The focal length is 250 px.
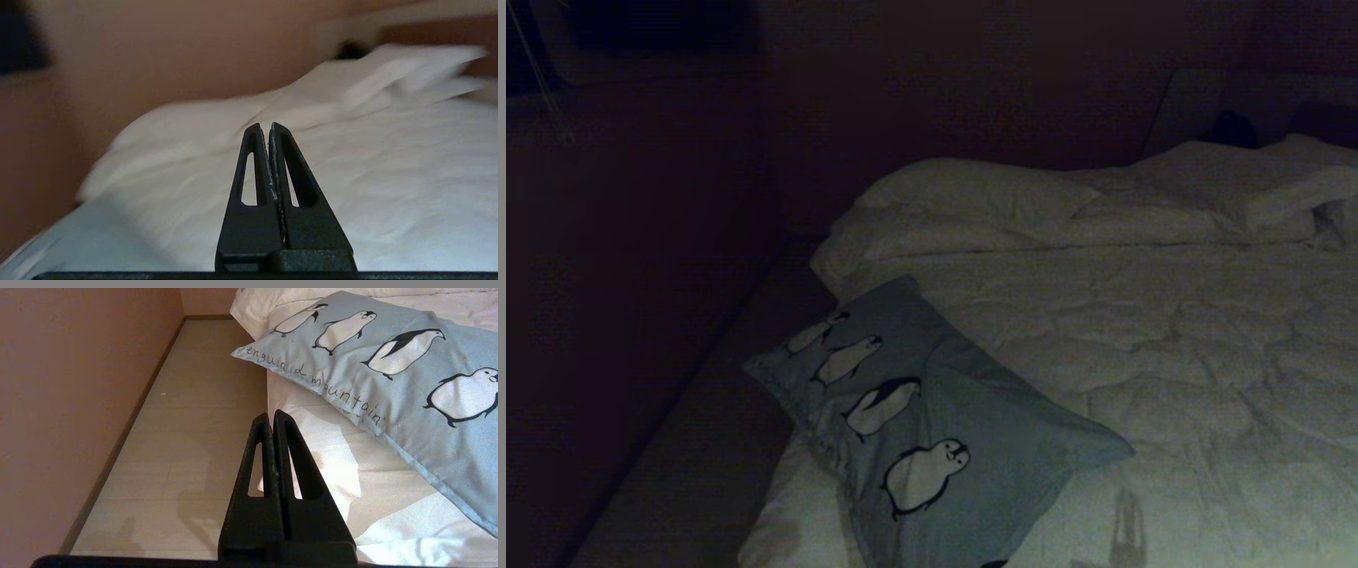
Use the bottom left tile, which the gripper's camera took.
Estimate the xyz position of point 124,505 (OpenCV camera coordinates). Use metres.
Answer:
(-0.518, 0.296, 1.026)

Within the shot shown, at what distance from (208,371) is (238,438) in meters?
0.629

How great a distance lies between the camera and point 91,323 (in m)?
1.011

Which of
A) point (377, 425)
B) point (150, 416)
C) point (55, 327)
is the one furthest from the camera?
point (150, 416)

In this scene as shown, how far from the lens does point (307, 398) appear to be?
53.9 centimetres

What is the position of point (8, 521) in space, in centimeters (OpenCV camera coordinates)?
(-66.2, 24.2, 68.1)

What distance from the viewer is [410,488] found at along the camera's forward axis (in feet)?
1.404

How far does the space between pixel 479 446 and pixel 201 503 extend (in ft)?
2.952

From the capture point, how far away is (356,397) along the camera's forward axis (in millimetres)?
421

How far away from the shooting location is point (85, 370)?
977mm

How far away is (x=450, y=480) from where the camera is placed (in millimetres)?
319

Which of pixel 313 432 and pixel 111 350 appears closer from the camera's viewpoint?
pixel 313 432

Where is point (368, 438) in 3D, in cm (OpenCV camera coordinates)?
(21.4, 1.1, 46.0)

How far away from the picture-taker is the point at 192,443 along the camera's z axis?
123.8 cm

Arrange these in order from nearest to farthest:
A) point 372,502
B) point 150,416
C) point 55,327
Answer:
point 372,502
point 55,327
point 150,416

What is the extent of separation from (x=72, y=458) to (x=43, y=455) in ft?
0.415

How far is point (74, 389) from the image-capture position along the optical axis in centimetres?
92.2

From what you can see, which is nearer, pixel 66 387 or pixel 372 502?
pixel 372 502

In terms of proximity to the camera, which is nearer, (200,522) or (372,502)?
(372,502)

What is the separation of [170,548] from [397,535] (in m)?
0.759

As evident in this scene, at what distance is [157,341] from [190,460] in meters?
0.920

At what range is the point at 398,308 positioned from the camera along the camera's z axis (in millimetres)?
463

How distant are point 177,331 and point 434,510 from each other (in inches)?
81.63
